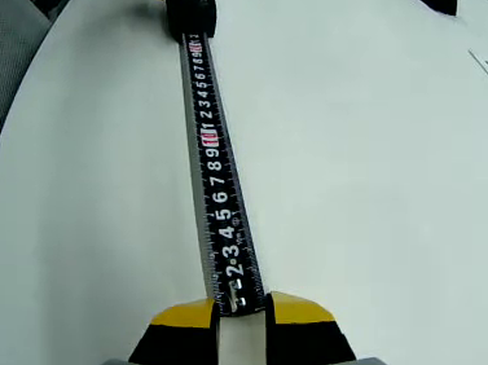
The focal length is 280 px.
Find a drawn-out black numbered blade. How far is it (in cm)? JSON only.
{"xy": [225, 238], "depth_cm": 13.6}
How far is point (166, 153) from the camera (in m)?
0.17
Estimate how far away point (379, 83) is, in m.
0.21
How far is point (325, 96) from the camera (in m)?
0.20
